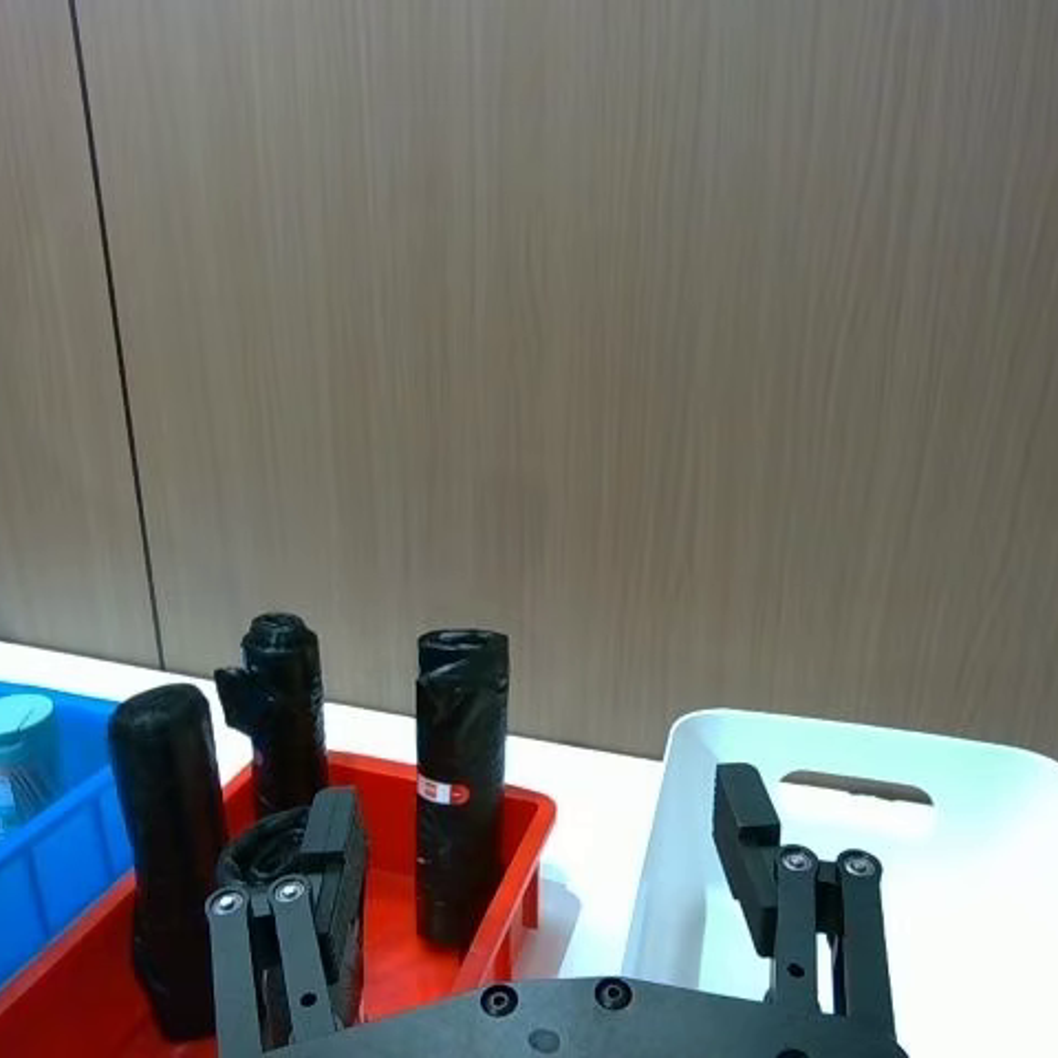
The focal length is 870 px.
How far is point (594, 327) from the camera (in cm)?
54.3
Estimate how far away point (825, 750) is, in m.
0.455
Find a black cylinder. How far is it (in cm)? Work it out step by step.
Pixel: (461, 688)
Endpoints: (417, 789), (501, 789)
Span in pixels = 501 − 417 = 84 px
Physical span ≈ 4.2 cm
Depth = focal length × physical span / span in pixels = 870 × 4.2 / 84 = 43.5 cm
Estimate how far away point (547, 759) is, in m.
0.630
